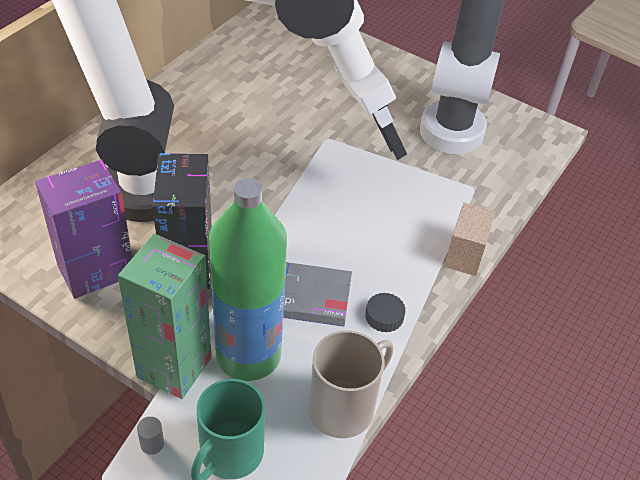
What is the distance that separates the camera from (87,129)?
1403mm

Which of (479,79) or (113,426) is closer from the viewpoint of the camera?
(479,79)

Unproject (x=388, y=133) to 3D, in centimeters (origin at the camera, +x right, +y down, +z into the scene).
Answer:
(9.7, -15.1, 119.6)

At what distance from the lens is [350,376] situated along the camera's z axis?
3.596ft

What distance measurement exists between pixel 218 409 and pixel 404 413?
104.3cm

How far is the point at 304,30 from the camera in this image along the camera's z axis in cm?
103.8

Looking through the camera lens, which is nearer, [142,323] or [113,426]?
[142,323]

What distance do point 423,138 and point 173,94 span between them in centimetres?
44.1

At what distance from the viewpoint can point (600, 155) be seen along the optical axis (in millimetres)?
2646

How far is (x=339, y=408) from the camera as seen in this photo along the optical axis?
100.2cm

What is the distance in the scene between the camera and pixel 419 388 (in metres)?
2.043

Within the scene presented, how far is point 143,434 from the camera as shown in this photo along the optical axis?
3.273 feet

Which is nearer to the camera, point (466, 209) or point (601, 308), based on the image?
point (466, 209)

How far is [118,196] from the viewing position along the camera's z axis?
108.1cm

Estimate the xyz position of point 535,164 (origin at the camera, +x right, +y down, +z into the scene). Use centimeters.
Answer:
(36.0, -12.6, 141.4)

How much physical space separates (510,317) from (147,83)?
4.381 ft

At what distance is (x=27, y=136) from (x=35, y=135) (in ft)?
0.054

